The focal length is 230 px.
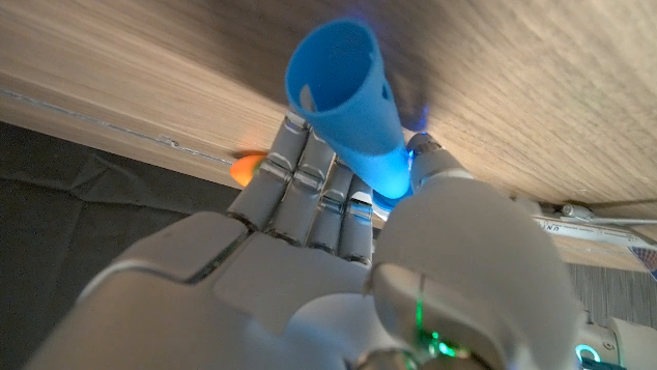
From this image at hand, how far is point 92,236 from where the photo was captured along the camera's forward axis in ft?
1.443

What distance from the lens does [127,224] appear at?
1.542 ft

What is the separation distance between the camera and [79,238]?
43.0 centimetres

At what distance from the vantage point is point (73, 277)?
414 mm

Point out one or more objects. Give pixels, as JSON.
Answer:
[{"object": "carrot", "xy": [248, 166]}]

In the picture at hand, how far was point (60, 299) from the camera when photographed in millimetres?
400

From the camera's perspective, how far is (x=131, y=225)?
47.2 centimetres
